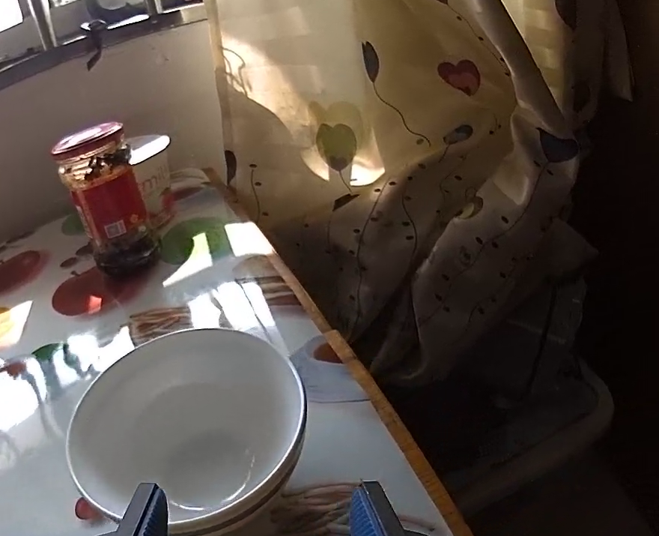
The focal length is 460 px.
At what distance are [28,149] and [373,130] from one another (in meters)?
0.435

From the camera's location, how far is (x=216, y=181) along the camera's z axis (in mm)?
560

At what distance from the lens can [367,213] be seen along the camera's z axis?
19.39 inches

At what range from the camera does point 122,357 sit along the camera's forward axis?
0.702 feet

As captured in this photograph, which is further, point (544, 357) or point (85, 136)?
point (544, 357)

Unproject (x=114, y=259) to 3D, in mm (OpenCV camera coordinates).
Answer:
(-188, -13, 379)

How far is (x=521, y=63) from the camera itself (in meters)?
0.351

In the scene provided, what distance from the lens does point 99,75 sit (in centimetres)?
51.2

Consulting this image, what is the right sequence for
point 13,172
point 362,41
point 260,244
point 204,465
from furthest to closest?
point 13,172 → point 362,41 → point 260,244 → point 204,465

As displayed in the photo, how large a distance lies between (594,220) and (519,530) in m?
0.550

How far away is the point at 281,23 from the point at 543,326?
1.545 feet

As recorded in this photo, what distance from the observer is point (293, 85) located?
0.460 meters

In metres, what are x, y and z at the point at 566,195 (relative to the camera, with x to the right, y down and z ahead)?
(0.244, -0.086, 0.430)

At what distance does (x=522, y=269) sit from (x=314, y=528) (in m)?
0.370

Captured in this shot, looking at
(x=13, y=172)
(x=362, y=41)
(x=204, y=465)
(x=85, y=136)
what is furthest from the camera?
(x=13, y=172)

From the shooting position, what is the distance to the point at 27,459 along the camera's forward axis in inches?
8.94

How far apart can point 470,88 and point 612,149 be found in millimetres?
333

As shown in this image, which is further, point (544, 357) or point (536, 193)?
point (544, 357)

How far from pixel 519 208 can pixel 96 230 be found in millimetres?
393

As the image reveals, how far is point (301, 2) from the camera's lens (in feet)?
1.291

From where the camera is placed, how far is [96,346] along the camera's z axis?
0.313 m

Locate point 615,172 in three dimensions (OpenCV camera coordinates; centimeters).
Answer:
(47.0, -18.1, 64.4)

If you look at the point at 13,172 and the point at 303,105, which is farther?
the point at 13,172
